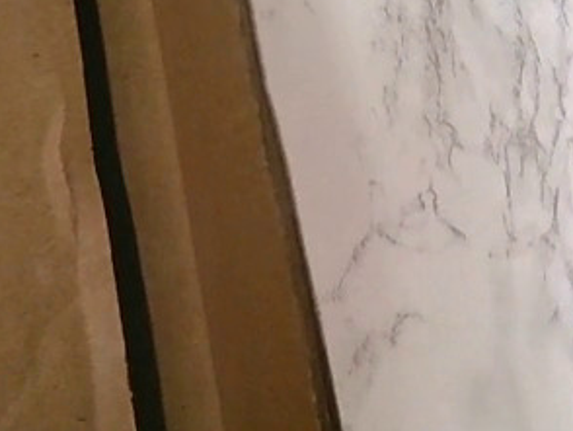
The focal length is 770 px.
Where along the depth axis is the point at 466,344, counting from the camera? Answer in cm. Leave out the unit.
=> 33.0
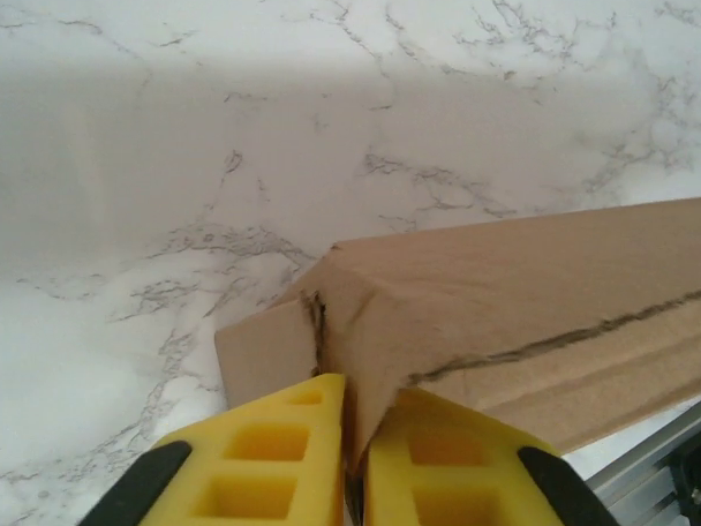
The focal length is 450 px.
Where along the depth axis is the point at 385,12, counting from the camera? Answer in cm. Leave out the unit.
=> 30.0
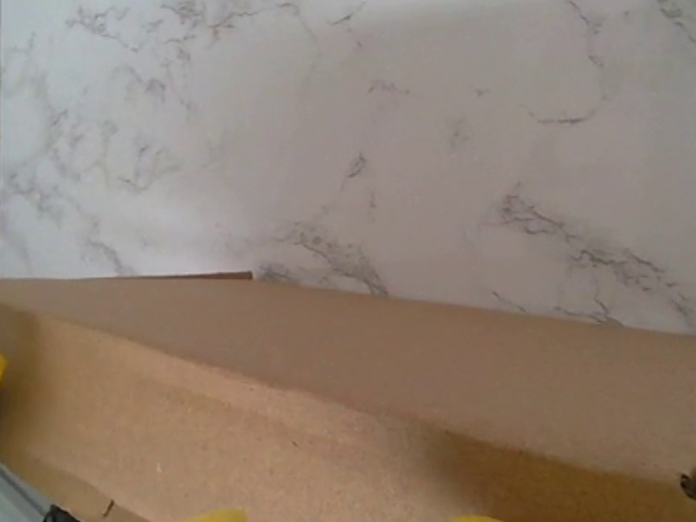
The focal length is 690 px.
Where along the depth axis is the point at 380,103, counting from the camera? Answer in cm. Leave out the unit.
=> 31.6
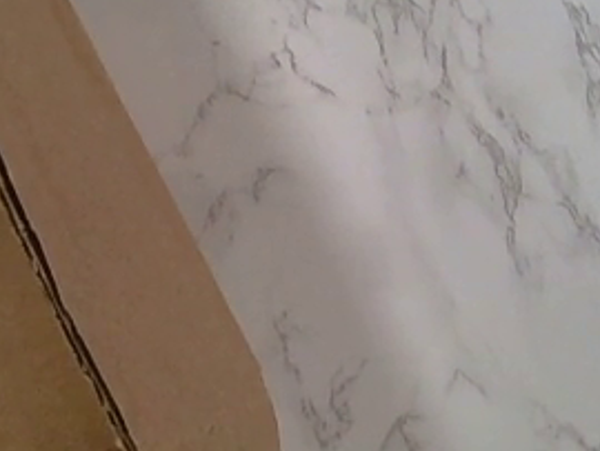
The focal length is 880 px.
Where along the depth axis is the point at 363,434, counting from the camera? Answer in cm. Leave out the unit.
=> 30.4
